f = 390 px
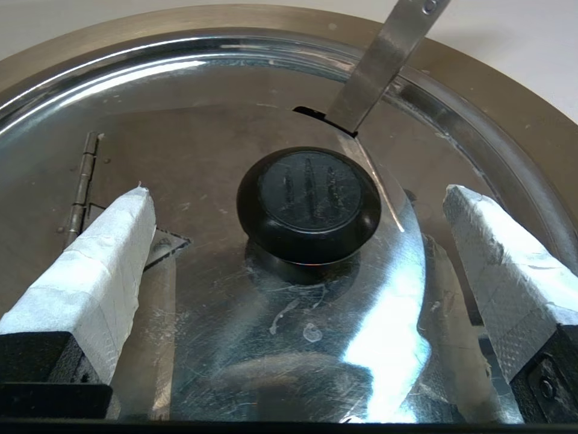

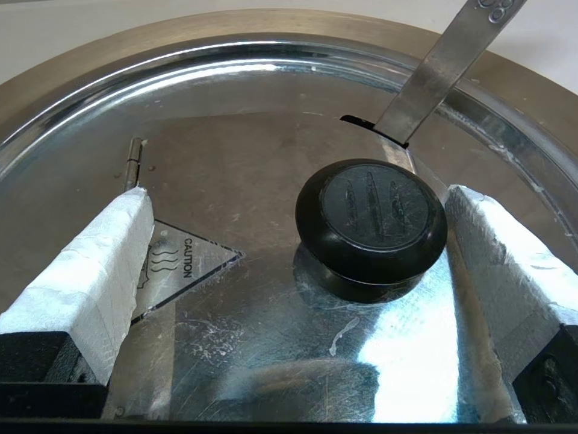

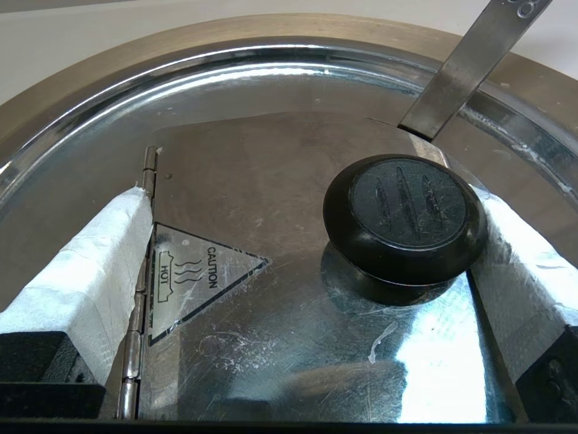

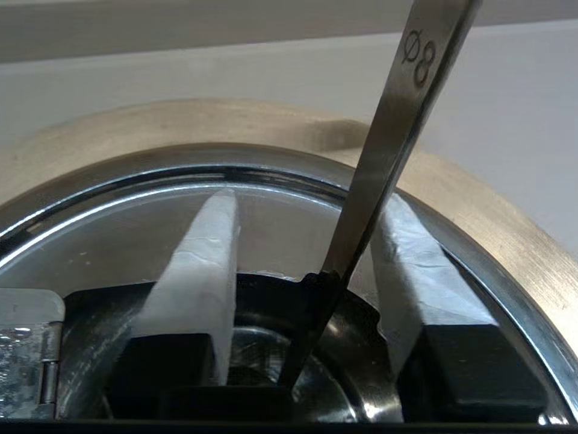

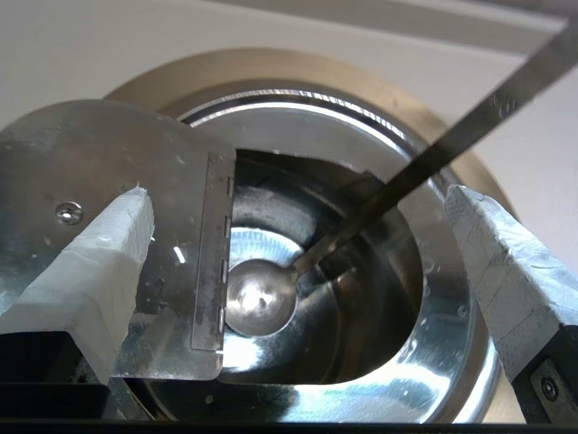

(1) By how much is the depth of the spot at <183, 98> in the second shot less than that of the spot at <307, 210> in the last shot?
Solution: 2.8 inches
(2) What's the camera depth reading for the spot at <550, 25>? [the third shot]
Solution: 8.5 inches
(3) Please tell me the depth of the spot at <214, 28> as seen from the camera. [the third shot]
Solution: 8.1 inches
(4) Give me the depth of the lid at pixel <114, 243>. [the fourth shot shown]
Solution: 5.8 inches
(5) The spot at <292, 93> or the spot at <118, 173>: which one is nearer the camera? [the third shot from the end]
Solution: the spot at <118, 173>
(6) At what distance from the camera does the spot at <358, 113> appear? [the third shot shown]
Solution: 6.6 inches
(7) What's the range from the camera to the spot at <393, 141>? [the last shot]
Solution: 10.9 inches
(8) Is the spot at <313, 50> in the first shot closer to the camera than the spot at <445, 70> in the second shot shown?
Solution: nope
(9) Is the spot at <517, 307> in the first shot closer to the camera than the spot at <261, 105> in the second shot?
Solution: yep
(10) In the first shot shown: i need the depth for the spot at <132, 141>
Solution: 6.1 inches
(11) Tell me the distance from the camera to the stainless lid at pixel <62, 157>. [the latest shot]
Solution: 6.9 inches
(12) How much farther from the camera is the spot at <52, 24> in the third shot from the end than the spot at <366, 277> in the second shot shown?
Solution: 4.7 inches
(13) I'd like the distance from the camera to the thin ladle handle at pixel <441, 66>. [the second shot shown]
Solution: 5.7 inches
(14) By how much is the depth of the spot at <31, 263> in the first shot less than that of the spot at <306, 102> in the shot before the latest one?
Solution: 3.3 inches
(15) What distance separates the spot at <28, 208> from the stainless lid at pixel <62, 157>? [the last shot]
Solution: 1.1 inches
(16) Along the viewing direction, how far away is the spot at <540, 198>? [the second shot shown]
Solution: 5.8 inches
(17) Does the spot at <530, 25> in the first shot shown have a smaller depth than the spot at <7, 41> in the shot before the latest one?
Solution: nope
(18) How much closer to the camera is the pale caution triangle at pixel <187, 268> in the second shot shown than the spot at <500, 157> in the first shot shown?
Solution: 1.3 inches
